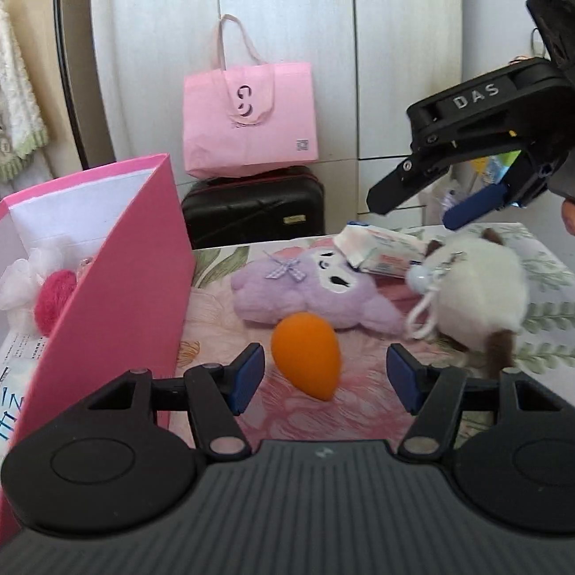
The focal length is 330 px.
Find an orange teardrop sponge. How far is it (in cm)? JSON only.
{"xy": [304, 342], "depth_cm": 18.0}
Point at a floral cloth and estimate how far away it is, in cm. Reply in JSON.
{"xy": [573, 348], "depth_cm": 19.8}
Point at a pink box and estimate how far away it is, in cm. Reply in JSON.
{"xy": [130, 232], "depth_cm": 15.5}
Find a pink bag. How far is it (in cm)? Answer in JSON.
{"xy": [248, 118], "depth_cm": 69.5}
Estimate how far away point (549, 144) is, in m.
0.142
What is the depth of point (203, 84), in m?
0.664
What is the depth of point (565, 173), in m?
0.144
